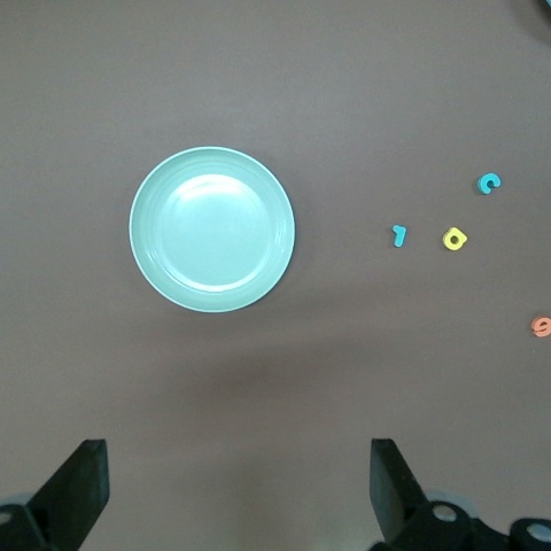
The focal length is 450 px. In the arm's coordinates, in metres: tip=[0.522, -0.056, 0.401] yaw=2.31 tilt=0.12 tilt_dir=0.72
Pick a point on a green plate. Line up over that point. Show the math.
Green plate: at (212, 226)
Spot straight below the gripper: (260, 265)
Error right in the image ≈ -0.058 m
Error up in the image ≈ 0.050 m
Image right, in the arm's axes = (cos(yaw), sin(yaw)) = (cos(2.31), sin(2.31)) = (-0.674, 0.739)
Image up, in the arm's axes = (-sin(yaw), cos(yaw)) = (-0.739, -0.674)
Move = error right · image right + error up · image up = -0.058 · (-0.674, 0.739) + 0.050 · (-0.739, -0.674) = (0.002, -0.077) m
Goal = tip + move = (0.522, -0.056) + (0.002, -0.077) = (0.524, -0.133) m
Distance to move = √(0.002² + (-0.077)²) = 0.077 m
Lined up already (within 0.02 m)? 0.077 ≥ 0.02, so no
